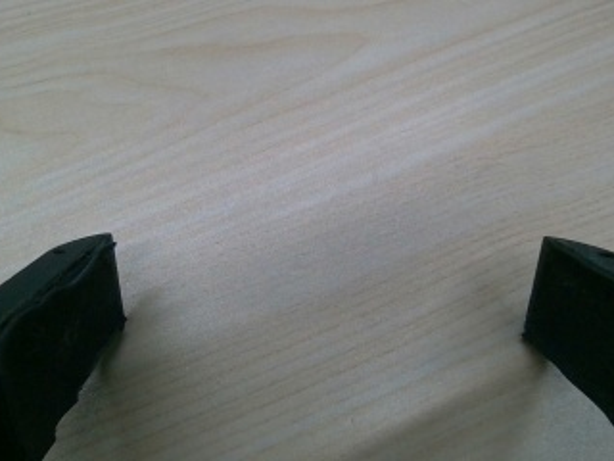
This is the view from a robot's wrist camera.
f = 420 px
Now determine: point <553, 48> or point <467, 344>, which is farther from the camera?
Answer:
point <553, 48>
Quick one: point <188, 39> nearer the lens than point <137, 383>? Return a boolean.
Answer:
false
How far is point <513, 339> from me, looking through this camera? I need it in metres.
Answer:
0.097 metres
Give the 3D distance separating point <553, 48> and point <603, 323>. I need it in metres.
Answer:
0.107 metres
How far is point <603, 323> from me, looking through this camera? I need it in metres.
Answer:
0.071 metres
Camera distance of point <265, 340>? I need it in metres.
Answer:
0.094 metres
